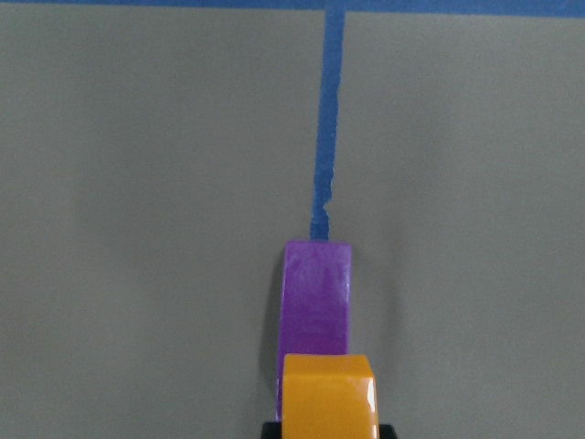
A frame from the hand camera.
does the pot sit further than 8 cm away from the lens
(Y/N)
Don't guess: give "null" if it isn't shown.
null
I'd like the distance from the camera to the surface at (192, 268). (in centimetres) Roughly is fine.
22 cm
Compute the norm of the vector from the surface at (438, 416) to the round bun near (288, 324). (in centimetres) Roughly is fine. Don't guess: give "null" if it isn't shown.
null
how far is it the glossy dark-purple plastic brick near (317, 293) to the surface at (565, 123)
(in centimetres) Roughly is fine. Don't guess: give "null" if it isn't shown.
15 cm
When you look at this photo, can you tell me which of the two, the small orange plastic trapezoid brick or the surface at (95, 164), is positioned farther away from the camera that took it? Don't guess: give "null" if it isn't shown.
The surface at (95, 164)
